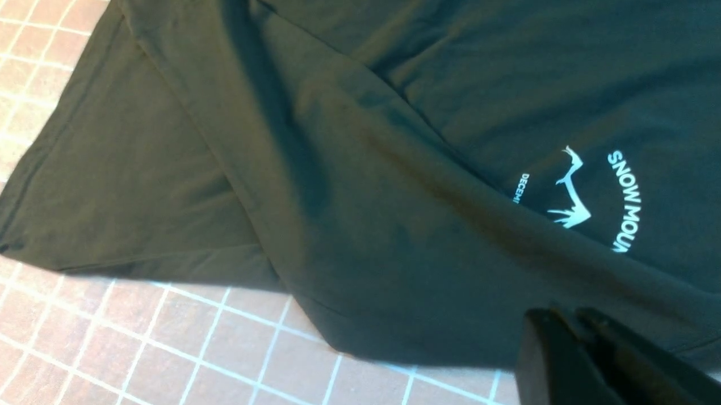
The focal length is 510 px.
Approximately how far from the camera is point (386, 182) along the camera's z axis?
0.40 metres

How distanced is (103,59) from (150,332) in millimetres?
261

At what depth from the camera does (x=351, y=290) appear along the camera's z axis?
36.2 centimetres

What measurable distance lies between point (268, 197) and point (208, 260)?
6.3 centimetres

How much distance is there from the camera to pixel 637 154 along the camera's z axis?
0.36m

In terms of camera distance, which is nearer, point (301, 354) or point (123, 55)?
point (301, 354)

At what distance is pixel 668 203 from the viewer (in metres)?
0.34

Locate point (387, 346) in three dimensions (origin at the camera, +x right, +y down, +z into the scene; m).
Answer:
(0.018, 0.095, 0.336)

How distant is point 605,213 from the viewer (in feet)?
1.16

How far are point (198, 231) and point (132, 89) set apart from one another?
6.20 inches

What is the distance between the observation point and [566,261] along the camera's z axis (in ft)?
1.13

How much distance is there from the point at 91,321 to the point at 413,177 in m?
0.26

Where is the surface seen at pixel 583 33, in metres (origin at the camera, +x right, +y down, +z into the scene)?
(0.178, -0.135, 0.412)

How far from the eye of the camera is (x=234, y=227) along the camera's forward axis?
38.7 cm

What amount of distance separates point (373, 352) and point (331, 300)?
47 mm

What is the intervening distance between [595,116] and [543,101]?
39mm

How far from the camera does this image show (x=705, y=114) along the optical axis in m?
0.36

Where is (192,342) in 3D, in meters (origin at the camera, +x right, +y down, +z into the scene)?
(-0.117, 0.098, 0.362)

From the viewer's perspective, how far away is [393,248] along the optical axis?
0.38 meters
